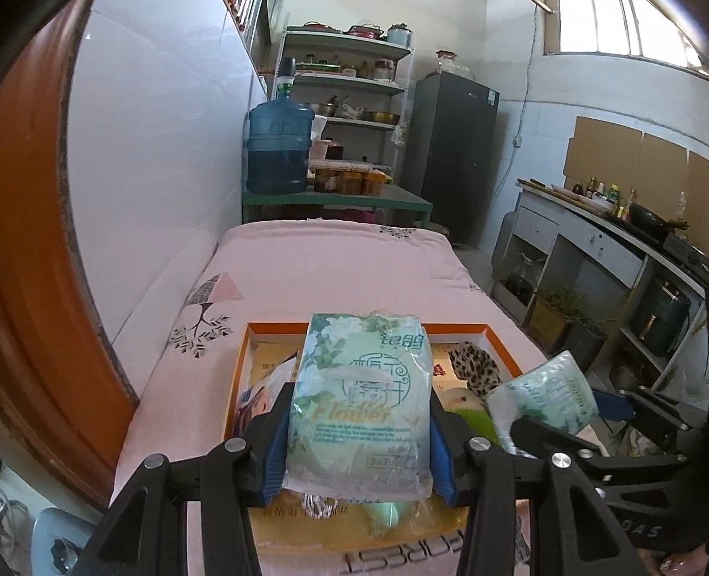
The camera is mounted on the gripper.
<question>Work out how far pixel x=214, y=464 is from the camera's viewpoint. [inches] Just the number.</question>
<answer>2.4</answer>
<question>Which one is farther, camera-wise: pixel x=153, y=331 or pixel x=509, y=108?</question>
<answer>pixel x=509, y=108</answer>
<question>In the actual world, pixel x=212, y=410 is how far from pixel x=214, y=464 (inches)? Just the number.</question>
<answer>7.8</answer>
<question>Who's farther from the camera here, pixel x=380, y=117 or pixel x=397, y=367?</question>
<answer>pixel x=380, y=117</answer>
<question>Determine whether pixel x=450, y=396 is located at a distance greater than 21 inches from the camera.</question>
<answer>No.</answer>
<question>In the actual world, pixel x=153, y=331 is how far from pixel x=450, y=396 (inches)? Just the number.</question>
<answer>13.3</answer>
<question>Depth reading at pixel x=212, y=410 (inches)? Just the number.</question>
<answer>8.8</answer>
